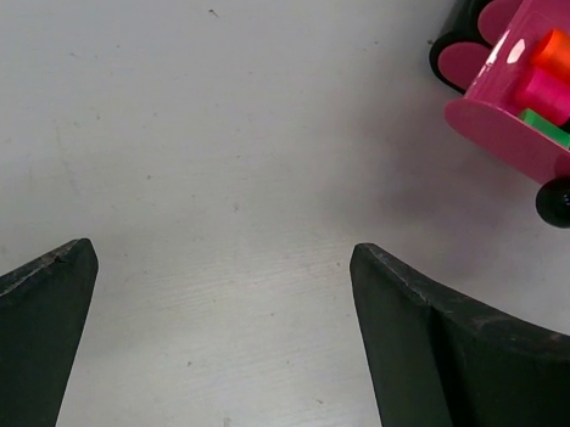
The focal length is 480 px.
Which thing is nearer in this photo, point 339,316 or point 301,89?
point 339,316

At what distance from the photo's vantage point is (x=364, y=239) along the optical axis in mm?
383

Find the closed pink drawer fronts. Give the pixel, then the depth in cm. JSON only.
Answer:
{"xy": [467, 61], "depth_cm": 41.1}

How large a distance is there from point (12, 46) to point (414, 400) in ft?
1.278

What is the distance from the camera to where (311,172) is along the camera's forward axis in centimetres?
38.8

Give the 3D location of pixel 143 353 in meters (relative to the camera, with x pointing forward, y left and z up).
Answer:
(0.317, 0.096, -0.095)

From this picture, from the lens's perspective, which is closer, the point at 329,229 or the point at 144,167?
the point at 144,167

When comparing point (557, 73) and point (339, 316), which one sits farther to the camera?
point (339, 316)

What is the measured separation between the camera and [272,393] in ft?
1.088

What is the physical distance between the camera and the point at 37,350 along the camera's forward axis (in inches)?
4.16

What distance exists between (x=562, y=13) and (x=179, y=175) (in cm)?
28.2

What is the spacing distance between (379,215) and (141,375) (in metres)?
0.216

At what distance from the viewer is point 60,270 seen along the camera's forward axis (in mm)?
119

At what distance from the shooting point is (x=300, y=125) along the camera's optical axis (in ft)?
1.306

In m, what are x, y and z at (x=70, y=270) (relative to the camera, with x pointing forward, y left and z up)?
(0.125, 0.058, -0.016)

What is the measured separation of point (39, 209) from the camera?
1.067ft

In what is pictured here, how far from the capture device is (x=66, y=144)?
34.4 centimetres

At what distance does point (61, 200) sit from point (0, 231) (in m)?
0.046
